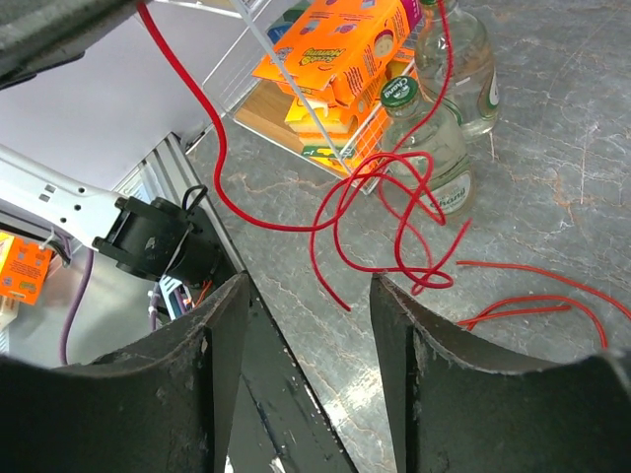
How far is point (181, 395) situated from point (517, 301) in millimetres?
326

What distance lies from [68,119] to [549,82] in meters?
0.671

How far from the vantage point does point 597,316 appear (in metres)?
0.301

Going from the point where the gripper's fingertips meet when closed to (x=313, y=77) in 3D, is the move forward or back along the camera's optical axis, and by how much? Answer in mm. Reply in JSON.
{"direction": "forward", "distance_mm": 191}

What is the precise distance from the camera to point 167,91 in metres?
0.649

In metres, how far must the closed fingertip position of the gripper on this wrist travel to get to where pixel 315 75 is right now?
0.250

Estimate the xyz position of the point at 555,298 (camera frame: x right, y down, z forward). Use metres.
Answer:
(0.199, 0.050, 0.314)

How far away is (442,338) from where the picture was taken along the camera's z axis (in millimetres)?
85

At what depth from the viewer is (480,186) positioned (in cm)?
38.8

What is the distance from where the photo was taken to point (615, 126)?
349 mm

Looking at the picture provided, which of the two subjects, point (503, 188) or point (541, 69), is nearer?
point (503, 188)

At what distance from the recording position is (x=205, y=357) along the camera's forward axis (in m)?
0.087

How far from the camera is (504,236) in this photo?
358 mm

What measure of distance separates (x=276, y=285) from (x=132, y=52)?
42.9cm

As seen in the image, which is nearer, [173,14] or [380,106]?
[380,106]

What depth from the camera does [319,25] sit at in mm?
374

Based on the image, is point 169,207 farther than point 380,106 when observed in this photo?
Yes

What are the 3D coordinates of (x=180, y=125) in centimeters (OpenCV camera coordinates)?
(-24.5, -20.5, 70.7)

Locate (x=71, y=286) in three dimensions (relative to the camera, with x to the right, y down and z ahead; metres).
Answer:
(-0.421, 0.086, 0.664)

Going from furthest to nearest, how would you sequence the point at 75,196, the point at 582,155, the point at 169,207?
the point at 169,207
the point at 75,196
the point at 582,155

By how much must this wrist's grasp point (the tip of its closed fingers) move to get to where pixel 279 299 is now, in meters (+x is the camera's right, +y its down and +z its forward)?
(-0.038, 0.054, 0.302)

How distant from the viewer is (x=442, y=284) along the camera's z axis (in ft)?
1.205

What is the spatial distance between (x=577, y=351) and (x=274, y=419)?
0.282 m

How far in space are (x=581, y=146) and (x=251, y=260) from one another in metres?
0.375

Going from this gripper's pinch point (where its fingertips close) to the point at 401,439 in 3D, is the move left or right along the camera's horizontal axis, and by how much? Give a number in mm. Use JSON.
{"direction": "right", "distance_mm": 25}

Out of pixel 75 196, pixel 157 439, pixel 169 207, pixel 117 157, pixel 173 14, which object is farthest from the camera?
pixel 117 157

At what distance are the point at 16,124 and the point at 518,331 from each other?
0.718m
